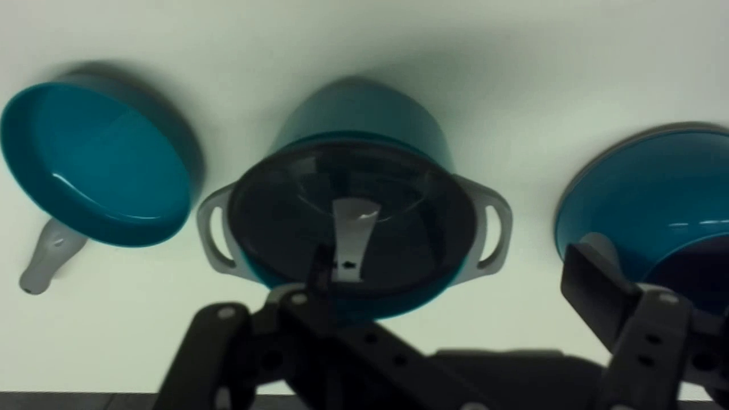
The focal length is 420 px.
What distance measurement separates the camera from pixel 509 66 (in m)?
0.23

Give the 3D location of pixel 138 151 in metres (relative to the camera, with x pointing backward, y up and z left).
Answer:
(-0.273, 0.036, 0.149)

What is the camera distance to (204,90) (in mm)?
249

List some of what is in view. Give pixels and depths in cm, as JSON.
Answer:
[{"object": "dark lid", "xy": [356, 216], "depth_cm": 16.9}, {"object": "low pan", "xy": [103, 159], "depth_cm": 27.9}, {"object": "blue-green pot", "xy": [359, 111], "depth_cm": 19.4}]

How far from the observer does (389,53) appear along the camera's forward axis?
23.2 centimetres

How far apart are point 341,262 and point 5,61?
23.9cm

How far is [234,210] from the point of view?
0.621 feet

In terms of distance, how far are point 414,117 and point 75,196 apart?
9.53 inches

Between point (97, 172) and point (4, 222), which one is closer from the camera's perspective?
point (97, 172)

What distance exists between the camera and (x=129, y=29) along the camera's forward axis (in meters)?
0.23

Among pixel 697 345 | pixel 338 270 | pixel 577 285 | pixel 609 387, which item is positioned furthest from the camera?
pixel 338 270

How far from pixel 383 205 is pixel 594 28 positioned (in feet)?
0.49

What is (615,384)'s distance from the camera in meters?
0.08

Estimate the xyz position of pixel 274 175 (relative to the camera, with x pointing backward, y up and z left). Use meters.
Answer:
(-0.176, 0.013, 0.039)

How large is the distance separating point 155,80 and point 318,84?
97mm

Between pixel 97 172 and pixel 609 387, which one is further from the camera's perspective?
pixel 97 172

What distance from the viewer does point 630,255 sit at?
0.731 ft

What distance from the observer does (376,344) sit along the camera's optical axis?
0.296 feet
